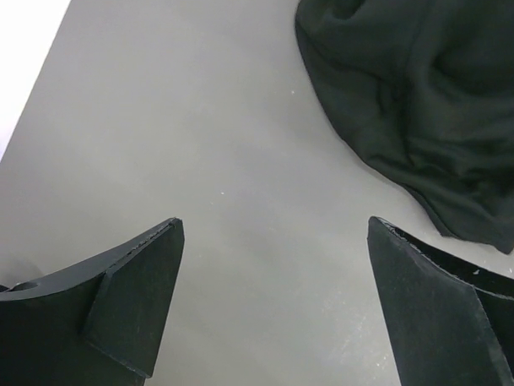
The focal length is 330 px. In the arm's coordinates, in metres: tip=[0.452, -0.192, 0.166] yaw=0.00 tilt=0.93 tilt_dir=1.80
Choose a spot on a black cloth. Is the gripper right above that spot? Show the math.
Black cloth: pixel (422, 67)
Spot straight below the gripper: (325, 209)
Offset right in the image ≈ 0.075 m
Offset up in the image ≈ 0.099 m
Image right, in the arm's axes = (cos(yaw), sin(yaw)) = (cos(0.00), sin(0.00)) = (1.000, 0.000)
Image up, in the arm's axes = (-sin(yaw), cos(yaw)) = (0.000, 1.000)
Move = offset right × image right + offset up × image up = 0.075 × (1.000, 0.000) + 0.099 × (0.000, 1.000) = (0.075, 0.099) m
Target = tip + move = (0.452, -0.192) + (0.075, 0.099) = (0.527, -0.093) m
Length of the move = √(0.075² + 0.099²) = 0.124 m
Lined up (within 0.02 m)? 0.124 ≥ 0.02, so no
